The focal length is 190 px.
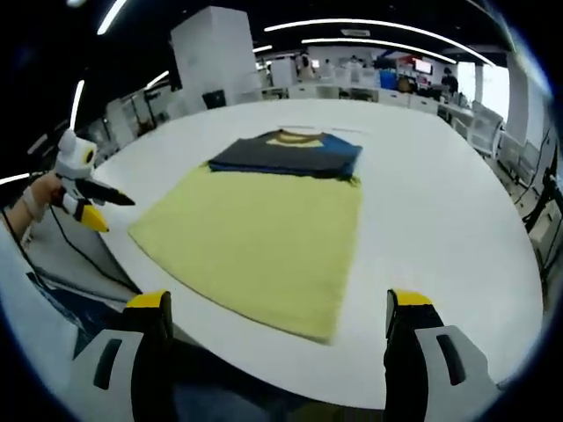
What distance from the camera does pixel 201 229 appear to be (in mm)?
252

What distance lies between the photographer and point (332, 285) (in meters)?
0.164

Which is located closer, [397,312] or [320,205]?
[397,312]

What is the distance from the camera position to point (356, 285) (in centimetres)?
16.0

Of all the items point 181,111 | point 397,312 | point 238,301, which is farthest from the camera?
point 181,111

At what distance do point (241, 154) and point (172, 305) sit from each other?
1.155ft

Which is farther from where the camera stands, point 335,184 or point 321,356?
point 335,184

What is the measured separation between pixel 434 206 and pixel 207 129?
2.795ft

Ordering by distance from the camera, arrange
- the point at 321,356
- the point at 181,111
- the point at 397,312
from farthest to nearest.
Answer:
the point at 181,111 > the point at 321,356 > the point at 397,312

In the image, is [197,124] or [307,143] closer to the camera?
[307,143]

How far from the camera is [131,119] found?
13.727 feet

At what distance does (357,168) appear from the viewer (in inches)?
12.45

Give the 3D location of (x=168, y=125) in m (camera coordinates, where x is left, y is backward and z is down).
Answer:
(0.966, -1.320, -0.769)

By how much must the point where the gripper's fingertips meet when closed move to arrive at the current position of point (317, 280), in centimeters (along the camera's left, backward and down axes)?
(-2.7, -4.3, 1.2)

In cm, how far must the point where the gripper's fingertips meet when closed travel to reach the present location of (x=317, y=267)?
6.1

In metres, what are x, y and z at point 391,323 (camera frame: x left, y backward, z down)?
(-0.059, -0.071, 0.059)

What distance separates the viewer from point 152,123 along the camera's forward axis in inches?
191.25

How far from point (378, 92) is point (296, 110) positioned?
1721mm

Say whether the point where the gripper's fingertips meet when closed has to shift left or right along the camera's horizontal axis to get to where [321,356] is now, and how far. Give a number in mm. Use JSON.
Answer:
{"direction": "right", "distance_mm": 25}

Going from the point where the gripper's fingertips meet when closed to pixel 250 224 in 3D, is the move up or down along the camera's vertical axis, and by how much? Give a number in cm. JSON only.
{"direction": "up", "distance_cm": 3.9}

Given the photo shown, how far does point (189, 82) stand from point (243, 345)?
366.6cm

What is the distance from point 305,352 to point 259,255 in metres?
0.116

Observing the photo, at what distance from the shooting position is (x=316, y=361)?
11.3cm

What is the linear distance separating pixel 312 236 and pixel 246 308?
10.9 centimetres

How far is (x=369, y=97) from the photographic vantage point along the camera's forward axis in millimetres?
3284

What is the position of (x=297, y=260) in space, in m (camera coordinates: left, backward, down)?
(-0.021, -0.192, 0.051)

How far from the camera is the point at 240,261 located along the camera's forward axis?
0.661 ft
